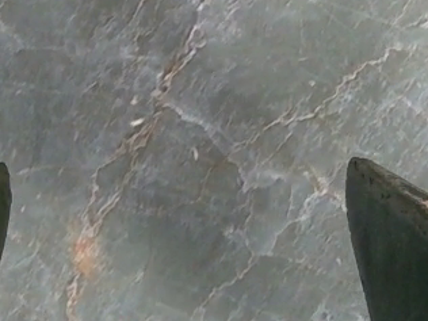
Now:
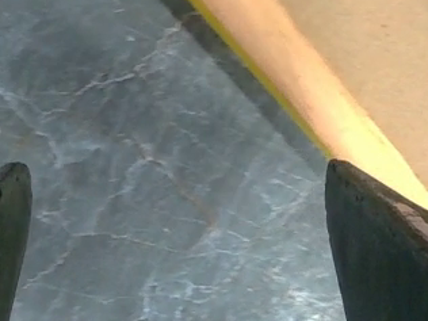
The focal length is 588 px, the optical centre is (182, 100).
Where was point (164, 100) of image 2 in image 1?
[341, 139]
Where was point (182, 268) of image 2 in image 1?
[352, 300]
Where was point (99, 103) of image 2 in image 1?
[282, 138]
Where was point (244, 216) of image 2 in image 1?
hidden
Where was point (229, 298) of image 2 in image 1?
out of view
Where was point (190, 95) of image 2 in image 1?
[365, 136]
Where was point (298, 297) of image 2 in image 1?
out of view
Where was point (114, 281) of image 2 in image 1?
[287, 302]
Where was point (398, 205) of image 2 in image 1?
on the gripper
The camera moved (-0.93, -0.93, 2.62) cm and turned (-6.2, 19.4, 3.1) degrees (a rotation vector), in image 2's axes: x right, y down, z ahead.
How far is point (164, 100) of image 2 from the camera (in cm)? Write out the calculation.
In image 1: (341, 139)
Lens distortion: small
Without the rotation = (341, 139) rotated by (6.2, -19.4, -3.1) degrees = (138, 71)
Parallax in y = 71 - 100 = -29 px
Pixels from centre = 71 - 100 = -29 px
Depth = (focal length * move down - pixels from centre * move ahead) / parallax = (588 * (-0.93) - (-29) * 2.62) / (-29) = (-546.84 - (-75.98)) / (-29) = -470.86 / (-29) = 16.2 cm
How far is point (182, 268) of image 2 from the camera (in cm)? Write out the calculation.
In image 1: (352, 300)
Lens distortion: small
Without the rotation = (352, 300) rotated by (6.2, -19.4, -3.1) degrees = (155, 221)
Parallax in y = 221 - 268 = -47 px
Pixels from centre = 221 - 100 = 121 px
Depth = (focal length * move down - pixels from centre * move ahead) / parallax = (588 * (-0.93) - 121 * 2.62) / (-47) = (-546.84 - 317.02) / (-47) = -863.86 / (-47) = 18.4 cm
